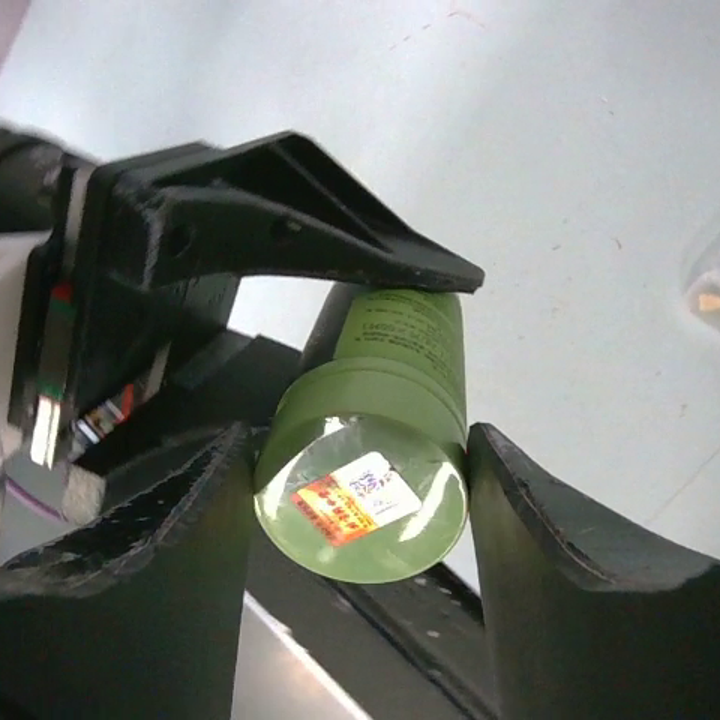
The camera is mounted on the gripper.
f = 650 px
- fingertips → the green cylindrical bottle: 1.6 cm
